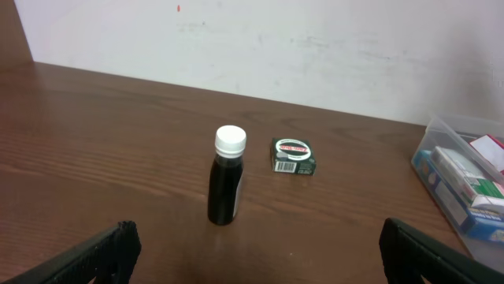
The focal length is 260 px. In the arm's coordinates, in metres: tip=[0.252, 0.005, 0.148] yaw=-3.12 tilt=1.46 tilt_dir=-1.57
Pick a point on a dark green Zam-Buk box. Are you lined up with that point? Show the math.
Dark green Zam-Buk box: pixel (293, 158)
Where the gripper would land, going straight down: below the image
Offset right in the image ≈ 0.082 m
Offset up in the image ≈ 0.248 m
Image right, in the arm's axes = (cos(yaw), sin(yaw)) = (cos(-3.12), sin(-3.12)) = (-1.000, -0.022)
Image up, in the arm's axes = (-sin(yaw), cos(yaw)) = (0.022, -1.000)
Move = offset right × image right + offset up × image up = 0.082 × (-1.000, -0.022) + 0.248 × (0.022, -1.000) = (-0.077, -0.250) m
Goal = tip + move = (0.252, 0.005) + (-0.077, -0.250) = (0.175, -0.245) m
Length of the move = √((-0.077)² + (-0.250)²) = 0.262 m
Lined up (within 0.02 m)? 0.262 ≥ 0.02, so no
